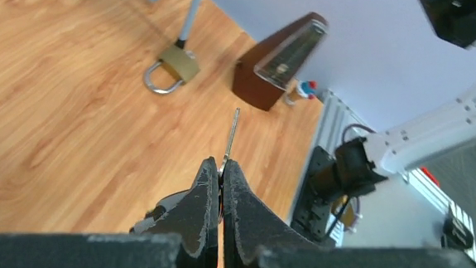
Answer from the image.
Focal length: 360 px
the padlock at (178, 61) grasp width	6 cm
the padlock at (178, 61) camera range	64 cm
